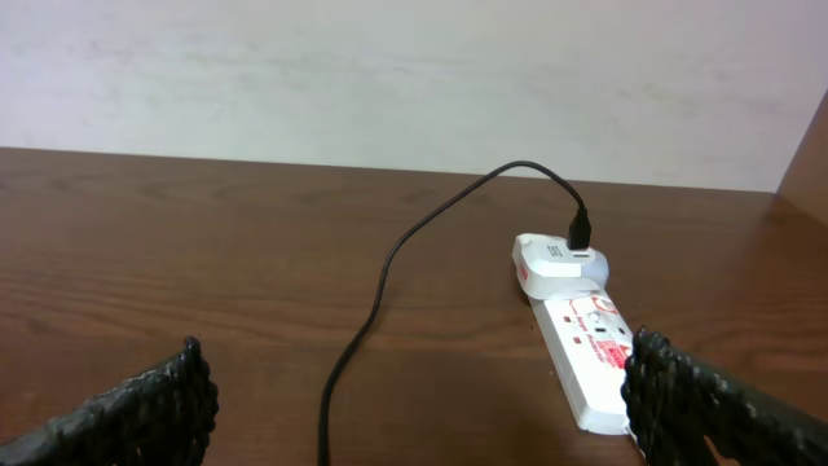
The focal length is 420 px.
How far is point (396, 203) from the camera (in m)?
0.520
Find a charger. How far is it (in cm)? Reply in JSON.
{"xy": [555, 254], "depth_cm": 33.9}
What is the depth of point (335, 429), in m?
0.259
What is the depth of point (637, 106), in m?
0.572
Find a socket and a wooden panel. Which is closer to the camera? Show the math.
Socket: pixel (578, 322), depth ≈ 31.5 cm
Wooden panel: pixel (807, 163), depth ≈ 58.0 cm
Compare the depths: 31.5 < 58.0
Answer: socket
